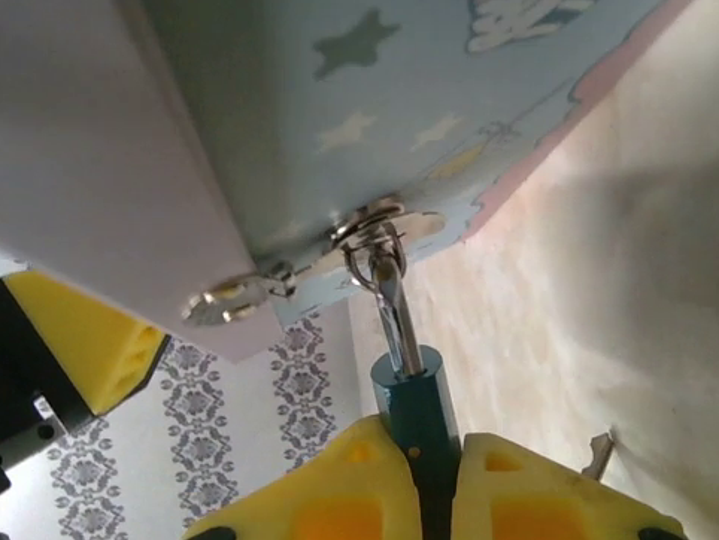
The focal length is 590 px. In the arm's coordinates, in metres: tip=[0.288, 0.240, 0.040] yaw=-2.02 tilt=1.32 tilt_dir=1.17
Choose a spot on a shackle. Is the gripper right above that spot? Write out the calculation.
Shackle: pixel (391, 305)
Where the gripper would land: (625, 424)
Gap right in the image ≈ -0.004 m
Gap up in the image ≈ 0.029 m
Image right, in the arm's axes = (cos(yaw), sin(yaw)) = (cos(-2.02), sin(-2.02)) = (-0.434, -0.901)
Image up, in the arm's axes = (-sin(yaw), cos(yaw)) = (0.901, -0.434)
Move = gap right * image right + gap up * image up = -0.004 * (-0.434, -0.901) + 0.029 * (0.901, -0.434) = (0.028, -0.009) m
Goal = tip + move = (0.288, 0.240) + (0.028, -0.009) = (0.316, 0.231) m
Distance to move = sqrt(0.028^2 + (-0.009)^2) = 0.029 m
Lined up (within 0.02 m)? 0.029 >= 0.02, so no
